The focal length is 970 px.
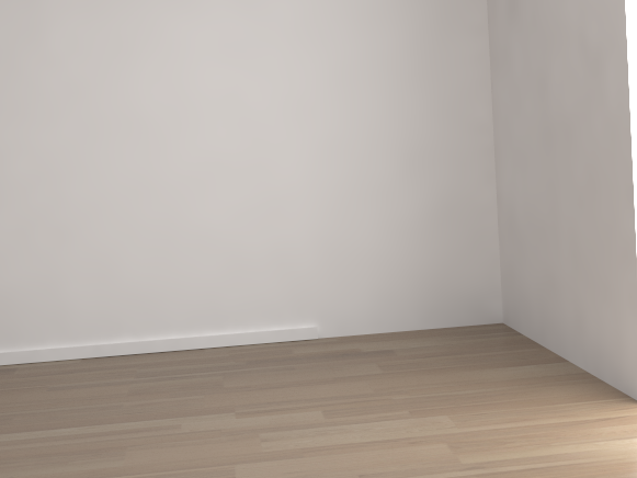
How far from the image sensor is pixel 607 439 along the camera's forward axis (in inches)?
125

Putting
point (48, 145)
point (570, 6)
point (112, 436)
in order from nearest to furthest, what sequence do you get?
point (112, 436) → point (570, 6) → point (48, 145)

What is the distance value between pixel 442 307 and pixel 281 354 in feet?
3.11

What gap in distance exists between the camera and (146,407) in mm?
3948

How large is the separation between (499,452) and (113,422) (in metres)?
1.49

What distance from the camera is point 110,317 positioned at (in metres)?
4.98

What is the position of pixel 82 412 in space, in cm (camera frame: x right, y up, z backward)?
(-93, -68, -393)

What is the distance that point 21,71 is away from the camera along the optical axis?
4.83m

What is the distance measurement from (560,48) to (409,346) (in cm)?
162

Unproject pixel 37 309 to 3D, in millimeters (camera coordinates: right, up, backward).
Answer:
(-1399, -349, -4939)

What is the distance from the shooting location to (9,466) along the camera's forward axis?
10.8ft

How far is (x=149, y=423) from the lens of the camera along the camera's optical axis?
3.71m

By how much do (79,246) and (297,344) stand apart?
1203 millimetres

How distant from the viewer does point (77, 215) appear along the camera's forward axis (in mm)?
4919

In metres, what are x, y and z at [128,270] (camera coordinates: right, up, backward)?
(-0.96, -0.15, -4.97)

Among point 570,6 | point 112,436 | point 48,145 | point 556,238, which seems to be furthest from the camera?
point 48,145

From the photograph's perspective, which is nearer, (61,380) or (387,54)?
(61,380)

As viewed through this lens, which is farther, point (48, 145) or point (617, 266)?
point (48, 145)

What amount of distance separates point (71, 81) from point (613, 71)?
2.67 metres

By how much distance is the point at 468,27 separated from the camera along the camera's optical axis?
506 cm

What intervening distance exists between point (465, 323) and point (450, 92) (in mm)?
1232

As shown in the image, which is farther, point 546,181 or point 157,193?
point 157,193

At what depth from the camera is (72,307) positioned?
195 inches
